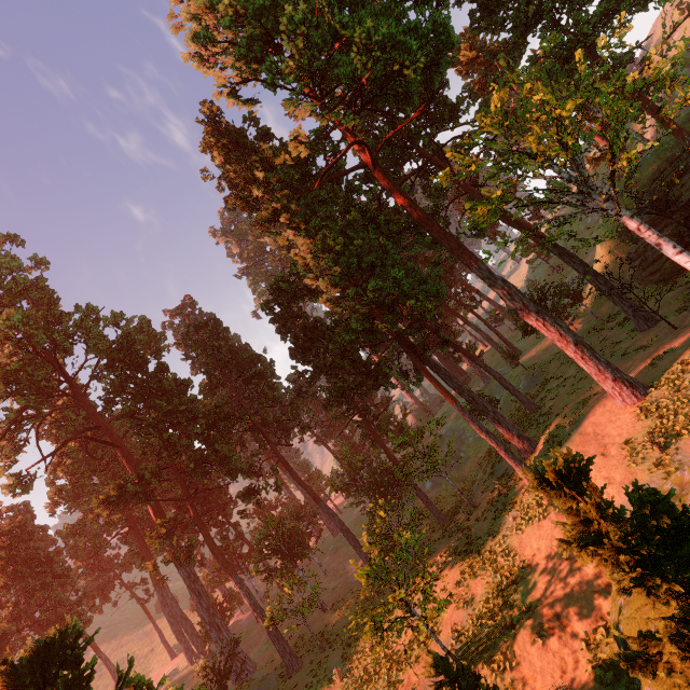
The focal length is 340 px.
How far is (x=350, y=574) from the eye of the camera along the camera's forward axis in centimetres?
3369

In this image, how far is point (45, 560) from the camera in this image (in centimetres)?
3566

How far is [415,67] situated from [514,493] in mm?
23656

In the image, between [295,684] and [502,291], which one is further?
[295,684]

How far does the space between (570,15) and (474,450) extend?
37912 mm

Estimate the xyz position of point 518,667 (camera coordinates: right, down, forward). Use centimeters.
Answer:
(606, 1130, 1208)

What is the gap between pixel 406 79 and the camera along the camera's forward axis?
17156 mm

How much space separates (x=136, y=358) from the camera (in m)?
32.3

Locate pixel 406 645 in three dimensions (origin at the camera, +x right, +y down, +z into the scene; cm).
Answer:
(313, 1518, 1744)

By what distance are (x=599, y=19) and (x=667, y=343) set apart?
2198cm

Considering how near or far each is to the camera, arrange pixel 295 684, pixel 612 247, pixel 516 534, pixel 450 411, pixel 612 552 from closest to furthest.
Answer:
pixel 612 552
pixel 516 534
pixel 295 684
pixel 612 247
pixel 450 411

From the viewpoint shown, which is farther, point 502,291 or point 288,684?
point 288,684

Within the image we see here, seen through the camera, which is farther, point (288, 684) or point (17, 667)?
point (288, 684)

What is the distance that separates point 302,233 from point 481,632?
23237 mm

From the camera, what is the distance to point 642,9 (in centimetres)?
2042

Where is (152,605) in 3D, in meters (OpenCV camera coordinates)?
(-38.87, 52.59, 69.69)

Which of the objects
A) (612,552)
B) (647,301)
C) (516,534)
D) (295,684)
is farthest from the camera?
(647,301)

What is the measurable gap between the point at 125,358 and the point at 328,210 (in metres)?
23.3

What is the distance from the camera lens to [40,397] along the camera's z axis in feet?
96.0

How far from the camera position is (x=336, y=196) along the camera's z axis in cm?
2772

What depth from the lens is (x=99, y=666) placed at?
55.2 meters

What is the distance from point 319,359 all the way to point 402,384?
1586 inches

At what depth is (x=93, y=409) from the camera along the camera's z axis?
1378 inches
